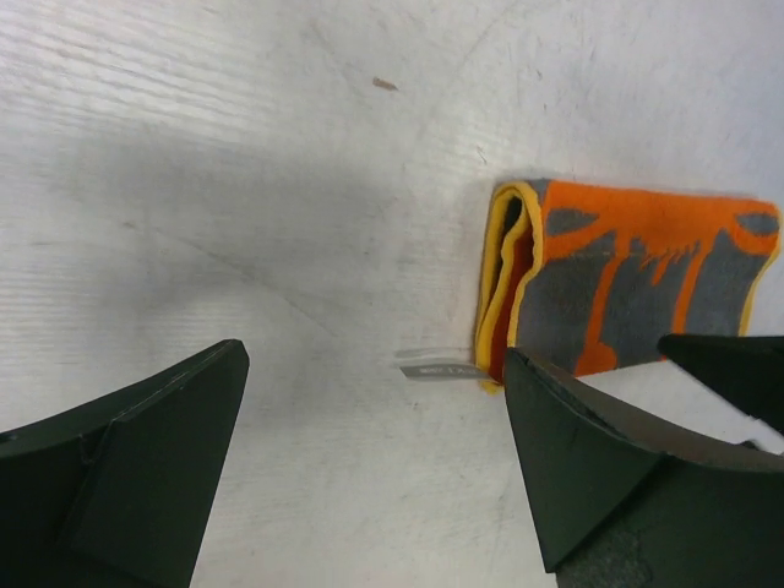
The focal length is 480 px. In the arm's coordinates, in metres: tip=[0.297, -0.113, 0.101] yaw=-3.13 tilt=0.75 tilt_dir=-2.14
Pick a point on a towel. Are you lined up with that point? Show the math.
Towel: at (594, 270)
Spot straight below the gripper: (294, 288)
Gap right in the picture ≈ 0.180 m
Gap up in the picture ≈ -0.004 m
Picture right, in the arm's axes = (cos(yaw), sin(yaw)) = (cos(-3.13), sin(-3.13)) = (-1.000, -0.012)
Picture up, in the arm's axes = (-sin(yaw), cos(yaw)) = (0.012, -1.000)
Move = gap right × picture right + gap up × picture up = 0.180 × (-1.000, -0.012) + (-0.004) × (0.012, -1.000) = (-0.180, 0.002) m
Target = tip + move = (0.297, -0.113) + (-0.180, 0.002) = (0.117, -0.111) m
Distance to move = √((-0.180)² + 0.002²) = 0.180 m
Lined up (within 0.02 m)? 0.180 ≥ 0.02, so no
